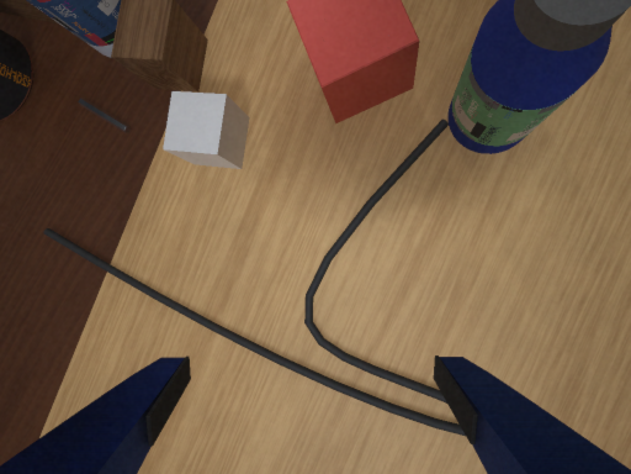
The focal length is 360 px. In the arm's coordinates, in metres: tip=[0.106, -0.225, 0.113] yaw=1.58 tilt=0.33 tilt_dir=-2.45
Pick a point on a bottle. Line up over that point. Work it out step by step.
Bottle: at (528, 67)
Going straight down, the gripper lands at: (350, 314)
Error right in the picture: about 0.070 m
Error up in the picture: about 0.096 m
Picture right, in the arm's axes = (cos(yaw), sin(yaw)) = (cos(1.58), sin(1.58)) = (-0.009, 1.000)
Picture up, in the arm's axes = (-sin(yaw), cos(yaw)) = (-1.000, -0.009)
Move = error right * picture right + error up * picture up = 0.070 * (-0.009, 1.000) + 0.096 * (-1.000, -0.009) = (-0.097, 0.069) m
Goal = tip + move = (0.106, -0.225) + (-0.097, 0.069) = (0.009, -0.156) m
Distance to move = sqrt((-0.097)^2 + 0.069^2) = 0.119 m
Lined up to begin with (within 0.02 m)? 0.119 >= 0.02, so no
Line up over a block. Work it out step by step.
Block: at (206, 130)
Going straight down, the gripper lands at: (350, 314)
Error right in the picture: about -0.075 m
Error up in the picture: about 0.104 m
Picture right, in the arm's axes = (cos(yaw), sin(yaw)) = (cos(1.58), sin(1.58)) = (-0.009, 1.000)
Picture up, in the arm's axes = (-sin(yaw), cos(yaw)) = (-1.000, -0.009)
Move = error right * picture right + error up * picture up = -0.075 * (-0.009, 1.000) + 0.104 * (-1.000, -0.009) = (-0.103, -0.076) m
Goal = tip + move = (0.106, -0.225) + (-0.103, -0.076) = (0.003, -0.301) m
Distance to move = sqrt((-0.103)^2 + (-0.076)^2) = 0.128 m
Lined up to begin with (within 0.02 m)? 0.128 >= 0.02, so no
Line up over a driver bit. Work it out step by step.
Driver bit: at (105, 115)
Going straight down, the gripper lands at: (350, 314)
Error right in the picture: about -0.166 m
Error up in the picture: about 0.131 m
Picture right, in the arm's axes = (cos(yaw), sin(yaw)) = (cos(1.58), sin(1.58)) = (-0.009, 1.000)
Picture up, in the arm's axes = (-sin(yaw), cos(yaw)) = (-1.000, -0.009)
Move = error right * picture right + error up * picture up = -0.166 * (-0.009, 1.000) + 0.131 * (-1.000, -0.009) = (-0.130, -0.167) m
Goal = tip + move = (0.106, -0.225) + (-0.130, -0.167) = (-0.024, -0.392) m
Distance to move = sqrt((-0.130)^2 + (-0.167)^2) = 0.212 m
Lined up to begin with (within 0.02 m)? 0.212 >= 0.02, so no
